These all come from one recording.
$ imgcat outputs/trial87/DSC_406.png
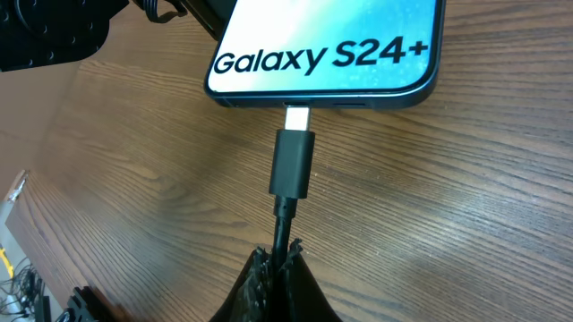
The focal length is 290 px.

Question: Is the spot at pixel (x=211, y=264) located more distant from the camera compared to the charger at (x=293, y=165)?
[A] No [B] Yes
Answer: [B] Yes

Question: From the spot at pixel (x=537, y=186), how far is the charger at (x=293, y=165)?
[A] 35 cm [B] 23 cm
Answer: [B] 23 cm

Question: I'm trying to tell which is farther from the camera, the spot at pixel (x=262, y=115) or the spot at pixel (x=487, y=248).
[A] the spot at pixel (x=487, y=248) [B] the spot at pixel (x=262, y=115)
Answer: [B] the spot at pixel (x=262, y=115)

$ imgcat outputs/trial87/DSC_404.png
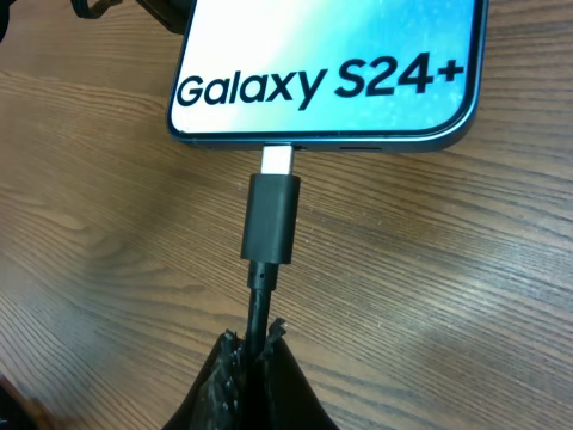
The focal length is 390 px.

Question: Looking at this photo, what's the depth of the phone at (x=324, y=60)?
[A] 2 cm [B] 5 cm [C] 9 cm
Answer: [C] 9 cm

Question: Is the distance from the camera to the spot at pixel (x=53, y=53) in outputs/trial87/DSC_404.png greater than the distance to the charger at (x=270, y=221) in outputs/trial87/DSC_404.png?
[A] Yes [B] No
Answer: [A] Yes

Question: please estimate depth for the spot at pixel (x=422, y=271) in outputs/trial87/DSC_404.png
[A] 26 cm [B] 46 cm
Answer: [A] 26 cm

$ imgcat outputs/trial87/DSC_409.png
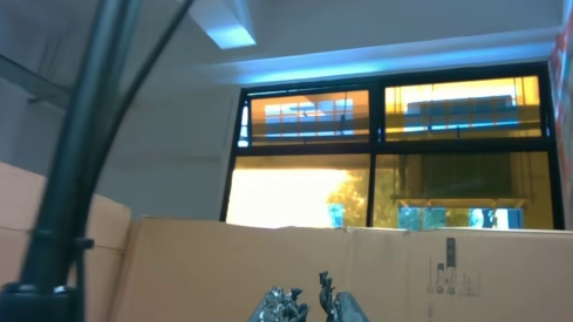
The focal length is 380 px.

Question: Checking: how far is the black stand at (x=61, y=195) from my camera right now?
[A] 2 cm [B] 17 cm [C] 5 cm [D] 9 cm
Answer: [B] 17 cm

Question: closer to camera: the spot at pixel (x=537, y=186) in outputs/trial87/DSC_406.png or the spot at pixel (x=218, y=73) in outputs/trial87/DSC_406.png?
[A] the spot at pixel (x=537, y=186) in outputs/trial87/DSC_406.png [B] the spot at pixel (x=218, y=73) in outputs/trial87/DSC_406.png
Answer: [B] the spot at pixel (x=218, y=73) in outputs/trial87/DSC_406.png

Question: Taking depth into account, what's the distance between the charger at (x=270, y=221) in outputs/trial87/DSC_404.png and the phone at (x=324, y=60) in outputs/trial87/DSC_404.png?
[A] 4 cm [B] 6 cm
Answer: [A] 4 cm

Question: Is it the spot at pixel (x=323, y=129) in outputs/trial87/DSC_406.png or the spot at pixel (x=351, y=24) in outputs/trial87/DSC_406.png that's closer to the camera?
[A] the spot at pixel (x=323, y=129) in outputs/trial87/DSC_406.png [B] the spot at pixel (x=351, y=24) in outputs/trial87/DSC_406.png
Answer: [B] the spot at pixel (x=351, y=24) in outputs/trial87/DSC_406.png

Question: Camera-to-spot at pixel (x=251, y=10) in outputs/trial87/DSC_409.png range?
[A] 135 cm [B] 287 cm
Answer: [B] 287 cm

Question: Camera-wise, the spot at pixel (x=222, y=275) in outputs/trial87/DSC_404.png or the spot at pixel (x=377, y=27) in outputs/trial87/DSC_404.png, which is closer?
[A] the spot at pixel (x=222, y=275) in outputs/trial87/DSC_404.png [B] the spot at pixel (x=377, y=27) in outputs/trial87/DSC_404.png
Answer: [B] the spot at pixel (x=377, y=27) in outputs/trial87/DSC_404.png

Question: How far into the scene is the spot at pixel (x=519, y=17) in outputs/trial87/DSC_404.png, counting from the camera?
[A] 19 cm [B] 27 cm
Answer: [B] 27 cm

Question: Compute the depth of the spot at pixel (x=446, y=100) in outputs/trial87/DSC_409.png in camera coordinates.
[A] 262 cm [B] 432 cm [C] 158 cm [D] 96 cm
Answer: [A] 262 cm

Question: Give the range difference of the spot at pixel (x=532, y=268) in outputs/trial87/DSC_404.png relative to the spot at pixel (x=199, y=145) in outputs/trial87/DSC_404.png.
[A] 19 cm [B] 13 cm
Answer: [B] 13 cm

